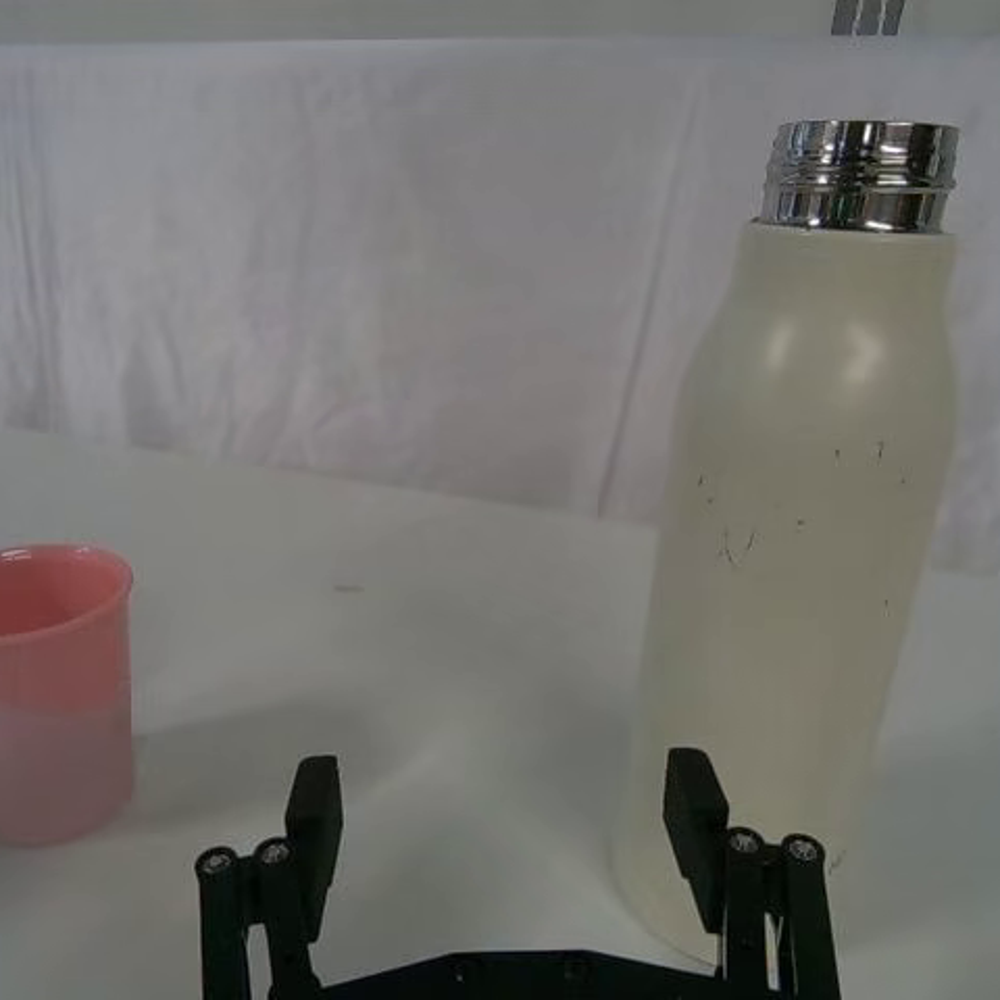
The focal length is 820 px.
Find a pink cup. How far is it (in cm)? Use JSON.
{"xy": [19, 688], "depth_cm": 24.1}
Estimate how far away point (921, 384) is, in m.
0.176
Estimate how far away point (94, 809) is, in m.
0.278
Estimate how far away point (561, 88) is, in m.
0.541
